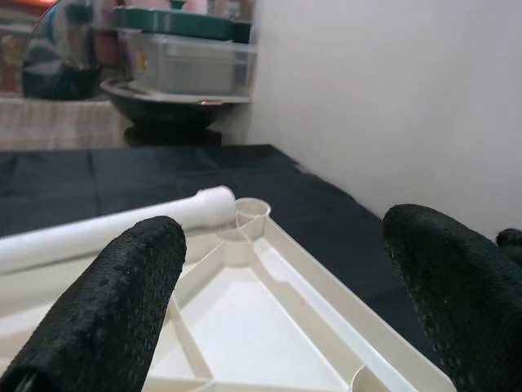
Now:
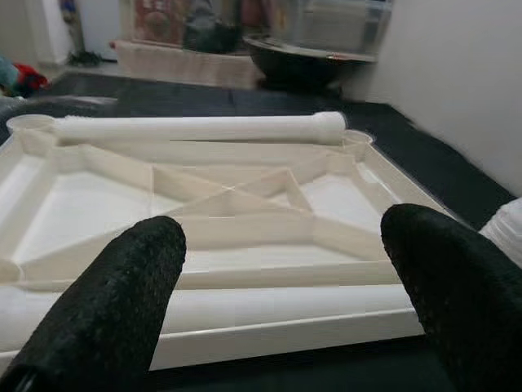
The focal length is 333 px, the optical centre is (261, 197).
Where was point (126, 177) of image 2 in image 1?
out of view
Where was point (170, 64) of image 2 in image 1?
[9, 117]
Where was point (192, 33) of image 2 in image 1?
[34, 79]
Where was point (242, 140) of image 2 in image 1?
hidden
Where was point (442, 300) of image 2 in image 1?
on the gripper
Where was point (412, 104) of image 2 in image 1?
[292, 143]
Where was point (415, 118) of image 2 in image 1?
[297, 157]
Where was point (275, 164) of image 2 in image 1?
hidden
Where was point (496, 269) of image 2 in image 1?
on the gripper
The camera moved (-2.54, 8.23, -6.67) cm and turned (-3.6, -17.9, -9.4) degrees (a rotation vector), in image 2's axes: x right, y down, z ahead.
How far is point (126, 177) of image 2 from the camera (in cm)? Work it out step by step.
Match in image 1: out of view, so can't triangulate
Depth ≈ 37.0 cm
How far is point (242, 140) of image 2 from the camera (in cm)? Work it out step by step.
Match in image 1: hidden, so can't triangulate
Depth ≈ 43.8 cm
